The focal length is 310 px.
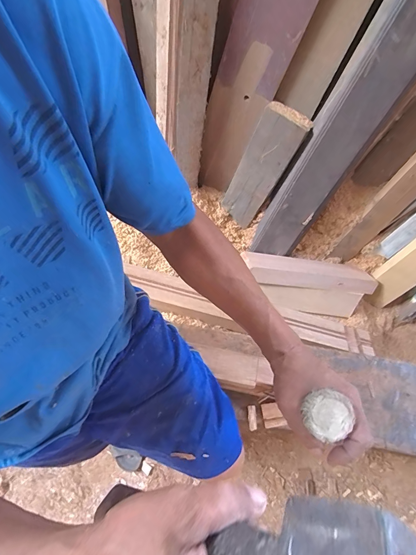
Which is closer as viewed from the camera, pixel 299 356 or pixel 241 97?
pixel 299 356

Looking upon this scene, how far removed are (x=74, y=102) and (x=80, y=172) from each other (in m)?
0.053

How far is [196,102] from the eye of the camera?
797 mm

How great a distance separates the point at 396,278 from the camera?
42.91 inches

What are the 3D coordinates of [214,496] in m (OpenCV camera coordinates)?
(0.004, 0.141, 0.201)

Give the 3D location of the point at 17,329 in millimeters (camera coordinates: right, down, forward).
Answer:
(-193, 53, 308)

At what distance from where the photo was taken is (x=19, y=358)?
32.5cm

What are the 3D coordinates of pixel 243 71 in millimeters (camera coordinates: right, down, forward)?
(87, -512, 748)

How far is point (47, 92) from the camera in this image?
0.192 meters

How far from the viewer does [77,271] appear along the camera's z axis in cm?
30.7

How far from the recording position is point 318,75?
71.6cm

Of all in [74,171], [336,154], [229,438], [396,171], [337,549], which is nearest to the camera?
[337,549]

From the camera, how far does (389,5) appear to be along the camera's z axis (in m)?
0.551

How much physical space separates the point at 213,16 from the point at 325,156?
41.6cm

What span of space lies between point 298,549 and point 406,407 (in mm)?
647

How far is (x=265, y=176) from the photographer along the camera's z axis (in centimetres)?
89.1

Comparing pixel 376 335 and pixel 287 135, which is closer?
pixel 287 135

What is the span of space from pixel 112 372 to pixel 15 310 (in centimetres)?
19.6

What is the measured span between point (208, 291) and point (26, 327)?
0.214m

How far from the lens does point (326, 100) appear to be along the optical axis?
736 millimetres

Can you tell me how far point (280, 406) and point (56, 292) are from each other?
26.5 cm

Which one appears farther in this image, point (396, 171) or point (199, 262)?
point (396, 171)

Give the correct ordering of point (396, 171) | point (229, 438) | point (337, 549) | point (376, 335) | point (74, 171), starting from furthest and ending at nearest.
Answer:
point (376, 335)
point (396, 171)
point (229, 438)
point (74, 171)
point (337, 549)
